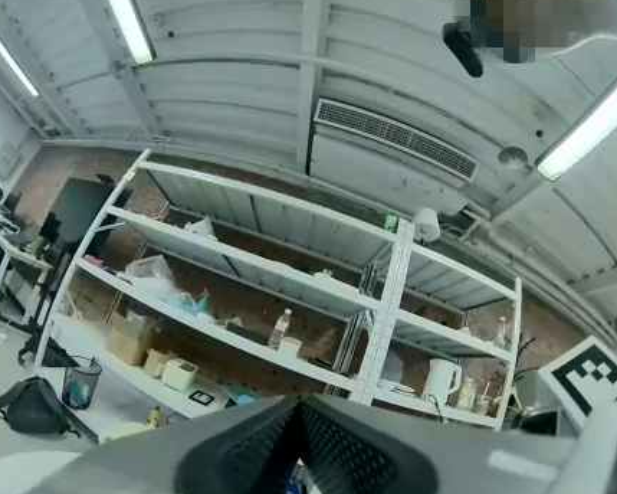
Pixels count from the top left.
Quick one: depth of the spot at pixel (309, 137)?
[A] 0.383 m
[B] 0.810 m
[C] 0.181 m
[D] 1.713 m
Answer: [D] 1.713 m
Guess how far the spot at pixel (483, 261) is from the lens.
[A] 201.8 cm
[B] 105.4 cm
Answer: [A] 201.8 cm
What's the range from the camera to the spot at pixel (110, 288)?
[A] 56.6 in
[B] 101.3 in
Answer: [A] 56.6 in
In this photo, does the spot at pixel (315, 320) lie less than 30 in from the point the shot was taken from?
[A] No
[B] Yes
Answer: [A] No
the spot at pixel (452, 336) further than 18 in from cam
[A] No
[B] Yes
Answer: [B] Yes
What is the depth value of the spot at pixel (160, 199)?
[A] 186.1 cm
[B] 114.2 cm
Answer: [A] 186.1 cm
